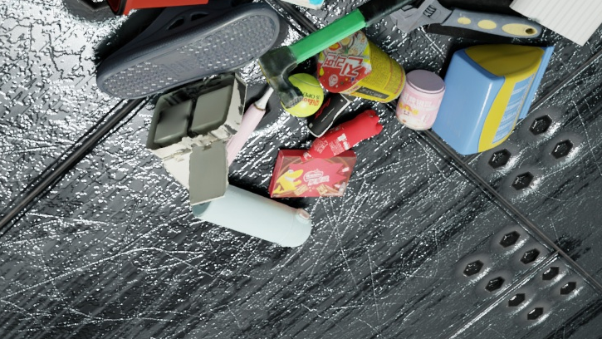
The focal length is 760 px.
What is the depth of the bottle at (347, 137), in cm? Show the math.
Edges: (304, 158), (379, 118)
Actual span across the line of sight ≈ 13.7 cm
Span in the image = √((379 - 304)² + (158 - 118)²) = 85 px
Distance = focal length × actual span / span in the image = 760 × 13.7 / 85 = 122.5 cm
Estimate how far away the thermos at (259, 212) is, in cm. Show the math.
Edges: (192, 206), (304, 242)
Actual span across the line of sight ≈ 19.3 cm
Span in the image = √((304 - 192)² + (242 - 206)²) = 118 px
Distance = focal length × actual span / span in the image = 760 × 19.3 / 118 = 124.3 cm
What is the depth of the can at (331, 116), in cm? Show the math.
Edges: (345, 95), (310, 134)
Actual span across the line of sight ≈ 8.2 cm
Span in the image = √((345 - 310)² + (134 - 95)²) = 52 px
Distance = focal length × actual span / span in the image = 760 × 8.2 / 52 = 119.8 cm
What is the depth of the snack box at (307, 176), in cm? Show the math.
Edges: (272, 174), (351, 174)
Actual span across the line of sight ≈ 13.3 cm
Span in the image = 351 - 272 = 79 px
Distance = focal length × actual span / span in the image = 760 × 13.3 / 79 = 127.9 cm
